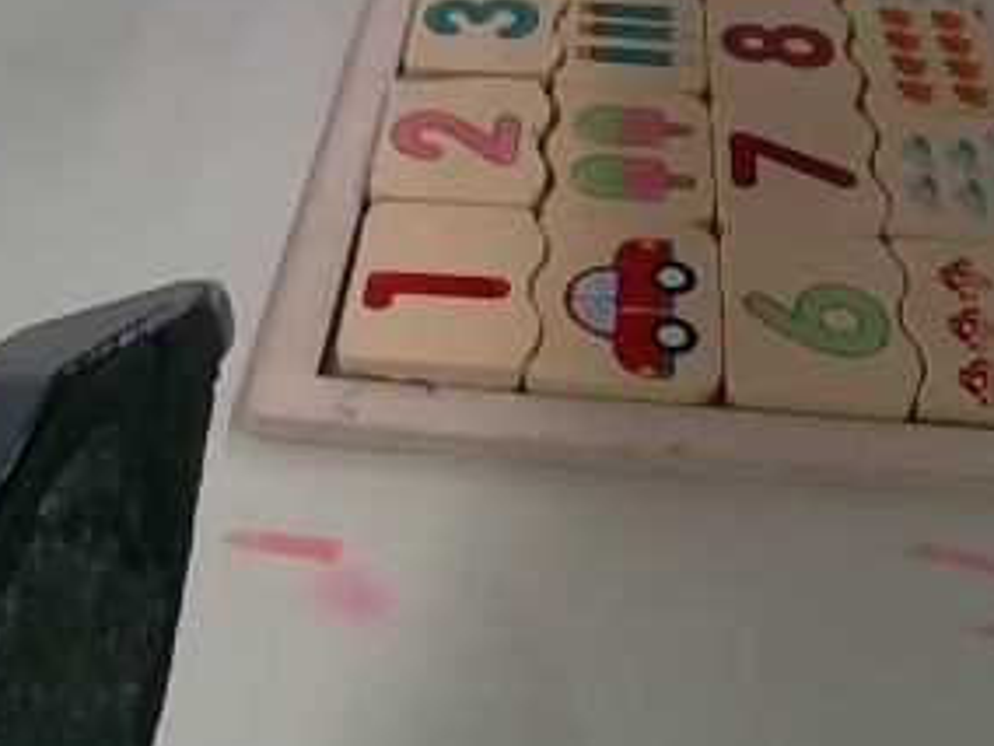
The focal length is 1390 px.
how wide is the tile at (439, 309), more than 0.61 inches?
yes

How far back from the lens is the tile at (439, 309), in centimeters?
around 20.5 centimeters

